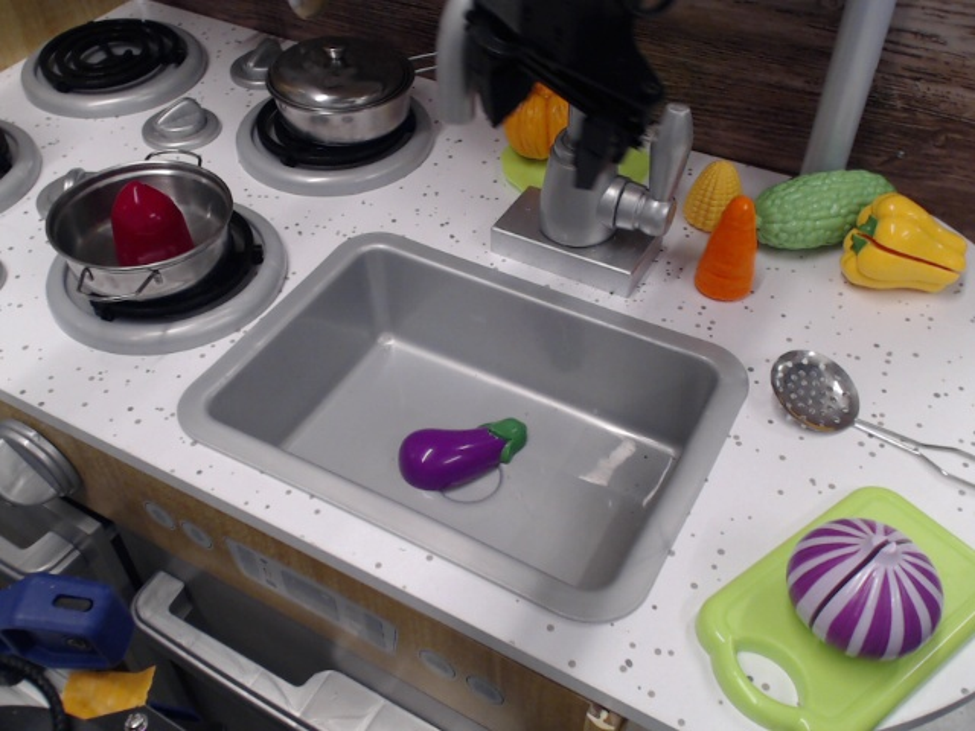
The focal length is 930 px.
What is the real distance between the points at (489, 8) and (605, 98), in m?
0.06
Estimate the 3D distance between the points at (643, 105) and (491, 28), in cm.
8.0
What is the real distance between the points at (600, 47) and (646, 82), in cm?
2.5
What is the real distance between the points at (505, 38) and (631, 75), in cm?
6.4
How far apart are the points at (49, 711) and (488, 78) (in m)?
0.29
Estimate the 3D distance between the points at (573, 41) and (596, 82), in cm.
1.8
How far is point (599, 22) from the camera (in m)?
0.36
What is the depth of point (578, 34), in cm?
35.0
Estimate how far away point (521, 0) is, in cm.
35.0
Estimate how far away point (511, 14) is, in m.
0.37
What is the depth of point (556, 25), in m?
0.34
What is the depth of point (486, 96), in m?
0.41
